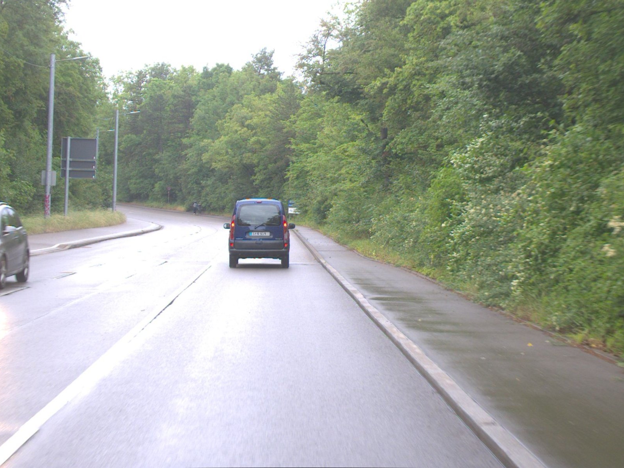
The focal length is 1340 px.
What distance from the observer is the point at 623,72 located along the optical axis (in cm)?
1665

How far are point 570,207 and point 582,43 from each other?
173 inches

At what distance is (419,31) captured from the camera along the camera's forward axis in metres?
45.3

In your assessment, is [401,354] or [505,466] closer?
[505,466]

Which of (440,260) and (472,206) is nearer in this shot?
(472,206)

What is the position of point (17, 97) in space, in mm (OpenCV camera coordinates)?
(-15668, -7209, 70801)

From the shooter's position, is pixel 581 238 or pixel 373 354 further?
pixel 581 238

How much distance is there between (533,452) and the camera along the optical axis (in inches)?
311

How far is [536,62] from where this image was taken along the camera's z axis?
21005mm

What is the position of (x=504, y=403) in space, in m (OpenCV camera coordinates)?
(1.41, 1.23, 9.83)

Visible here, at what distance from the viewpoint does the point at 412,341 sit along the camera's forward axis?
1431 centimetres

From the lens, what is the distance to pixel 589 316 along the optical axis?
1514 centimetres

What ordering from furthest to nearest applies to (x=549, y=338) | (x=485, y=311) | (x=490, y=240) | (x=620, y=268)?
(x=490, y=240) → (x=485, y=311) → (x=549, y=338) → (x=620, y=268)

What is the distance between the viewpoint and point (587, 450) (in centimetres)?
804

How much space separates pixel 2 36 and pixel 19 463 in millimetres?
62753

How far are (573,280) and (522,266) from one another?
1.96m

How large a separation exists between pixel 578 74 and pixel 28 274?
12784 millimetres

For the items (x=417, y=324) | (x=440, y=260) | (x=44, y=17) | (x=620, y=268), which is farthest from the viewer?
(x=44, y=17)

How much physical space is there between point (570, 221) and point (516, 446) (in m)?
9.31

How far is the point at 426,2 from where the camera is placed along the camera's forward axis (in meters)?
36.9

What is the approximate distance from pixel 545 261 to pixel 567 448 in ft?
31.4

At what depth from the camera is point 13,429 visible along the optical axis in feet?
29.8

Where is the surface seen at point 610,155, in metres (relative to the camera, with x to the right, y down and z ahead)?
(3.65, -0.95, 16.36)
